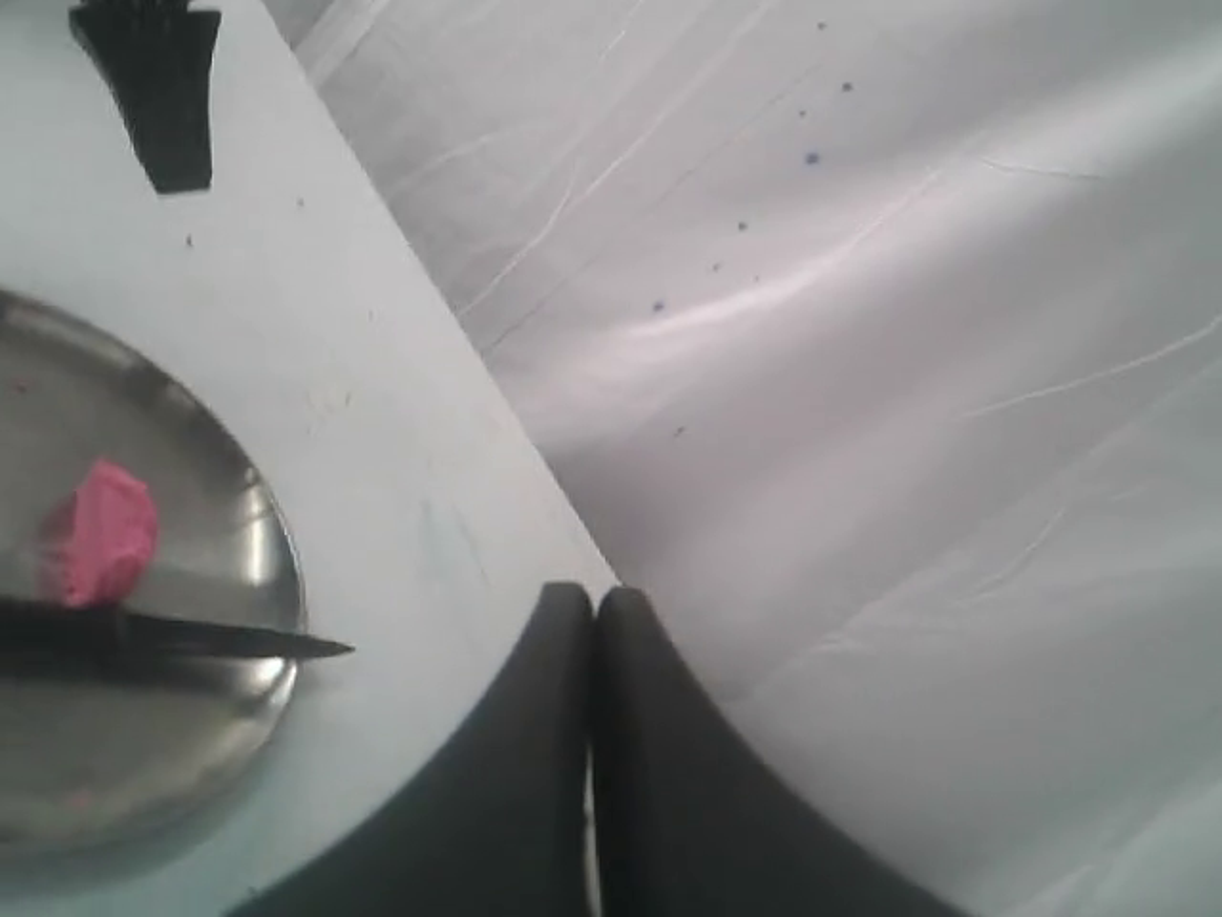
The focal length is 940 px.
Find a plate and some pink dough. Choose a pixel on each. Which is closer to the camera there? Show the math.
Plate: pixel (111, 749), depth ≈ 37.1 cm
Pink dough: pixel (104, 545), depth ≈ 41.0 cm
Depths: 37.1 < 41.0
Closer: plate
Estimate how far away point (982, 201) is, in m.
0.720
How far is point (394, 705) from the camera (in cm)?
49.5
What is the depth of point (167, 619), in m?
0.413
